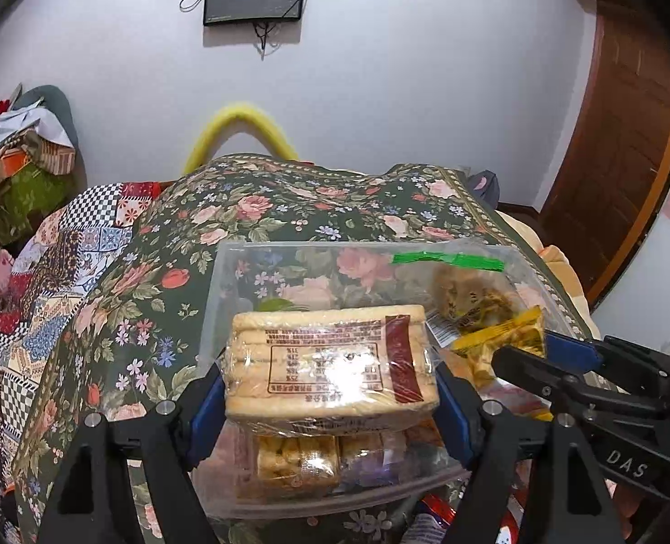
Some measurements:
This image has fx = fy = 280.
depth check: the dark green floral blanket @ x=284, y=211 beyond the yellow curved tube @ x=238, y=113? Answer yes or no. No
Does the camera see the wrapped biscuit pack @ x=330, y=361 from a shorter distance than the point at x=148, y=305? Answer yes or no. Yes
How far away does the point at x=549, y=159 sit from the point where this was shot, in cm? Approximately 150.6 centimetres
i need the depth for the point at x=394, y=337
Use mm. Approximately 91 millimetres
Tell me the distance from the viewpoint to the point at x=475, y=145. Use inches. Approximately 54.7 inches
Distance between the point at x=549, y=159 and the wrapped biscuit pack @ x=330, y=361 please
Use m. Approximately 2.324 metres
